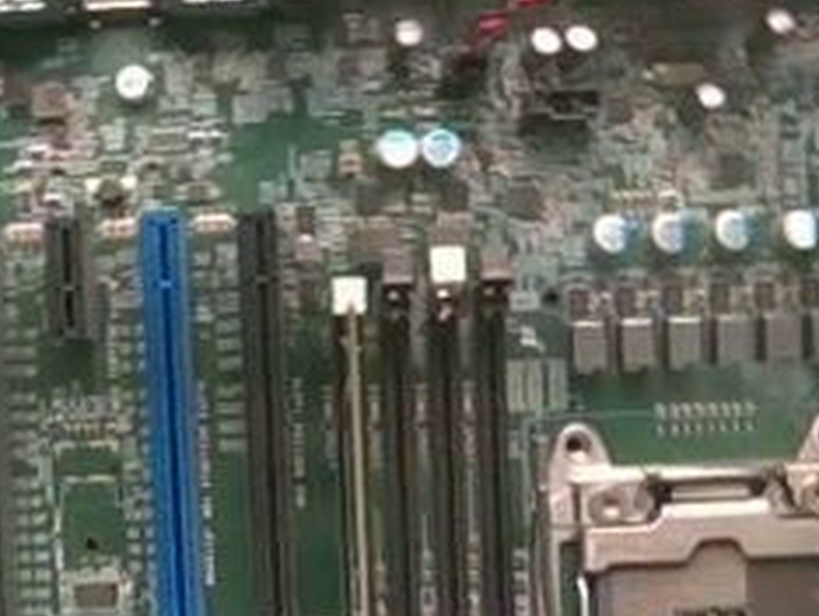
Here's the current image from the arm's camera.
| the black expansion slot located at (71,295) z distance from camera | 11.8 inches. |
